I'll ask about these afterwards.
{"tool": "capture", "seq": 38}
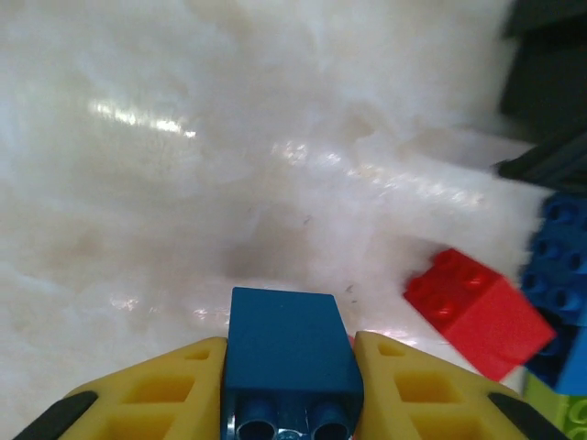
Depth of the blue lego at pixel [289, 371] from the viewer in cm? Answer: approximately 7.7 cm
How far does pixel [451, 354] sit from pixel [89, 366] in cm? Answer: approximately 16.3 cm
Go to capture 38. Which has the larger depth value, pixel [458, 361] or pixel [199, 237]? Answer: pixel [458, 361]
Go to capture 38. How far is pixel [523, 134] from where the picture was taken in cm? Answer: approximately 14.9 cm
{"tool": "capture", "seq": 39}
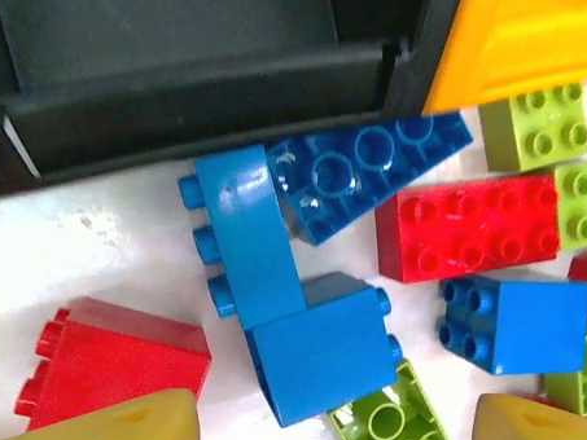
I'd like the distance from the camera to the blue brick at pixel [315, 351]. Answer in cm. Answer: approximately 14.6 cm
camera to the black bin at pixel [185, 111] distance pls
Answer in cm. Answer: approximately 12.6 cm
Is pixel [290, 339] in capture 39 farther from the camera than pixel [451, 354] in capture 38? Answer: no
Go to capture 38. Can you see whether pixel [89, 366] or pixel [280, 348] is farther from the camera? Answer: pixel [89, 366]
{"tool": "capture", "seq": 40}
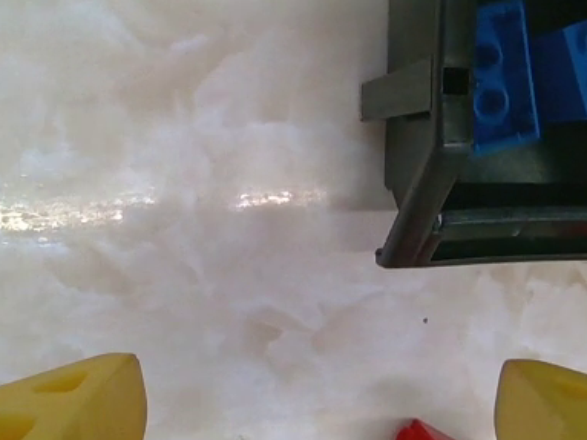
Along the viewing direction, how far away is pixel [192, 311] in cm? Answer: approximately 22.2 cm
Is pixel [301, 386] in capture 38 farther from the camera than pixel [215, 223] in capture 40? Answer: no
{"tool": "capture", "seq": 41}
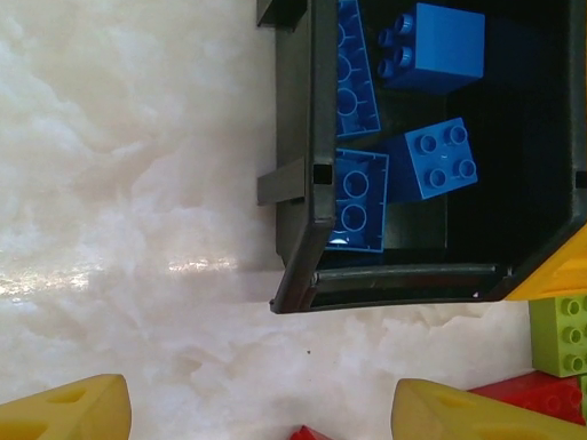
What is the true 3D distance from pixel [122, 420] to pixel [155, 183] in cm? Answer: approximately 14.2 cm
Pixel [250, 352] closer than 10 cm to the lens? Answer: no
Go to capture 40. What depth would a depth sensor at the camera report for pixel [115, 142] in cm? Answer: approximately 21.1 cm
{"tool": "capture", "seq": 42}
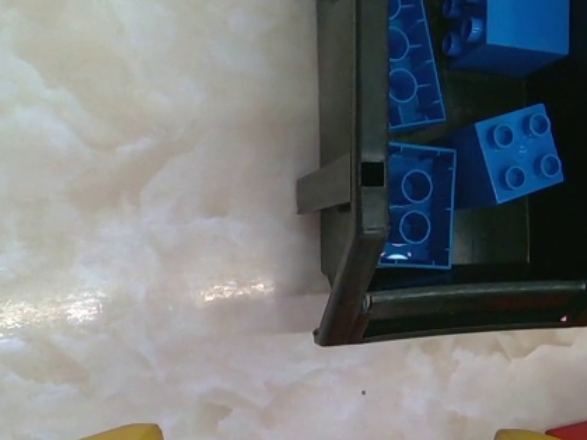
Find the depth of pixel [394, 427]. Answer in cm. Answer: approximately 23.3 cm
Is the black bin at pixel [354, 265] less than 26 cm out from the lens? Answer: yes
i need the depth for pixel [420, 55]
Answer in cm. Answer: approximately 21.5 cm
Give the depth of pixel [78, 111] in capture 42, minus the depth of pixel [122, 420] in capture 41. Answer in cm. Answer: 12.6 cm
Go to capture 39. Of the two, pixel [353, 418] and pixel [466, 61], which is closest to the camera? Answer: pixel [466, 61]
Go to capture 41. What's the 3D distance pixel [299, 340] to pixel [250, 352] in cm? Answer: approximately 2.7 cm
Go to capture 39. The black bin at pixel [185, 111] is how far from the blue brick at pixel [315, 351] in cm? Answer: approximately 7.4 cm
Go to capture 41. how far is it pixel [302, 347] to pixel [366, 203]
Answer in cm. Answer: approximately 8.1 cm
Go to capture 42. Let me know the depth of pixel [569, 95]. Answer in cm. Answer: approximately 22.5 cm
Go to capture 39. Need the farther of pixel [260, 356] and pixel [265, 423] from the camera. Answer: pixel [265, 423]
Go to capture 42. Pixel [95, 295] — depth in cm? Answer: approximately 21.0 cm
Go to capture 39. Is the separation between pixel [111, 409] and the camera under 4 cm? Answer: no
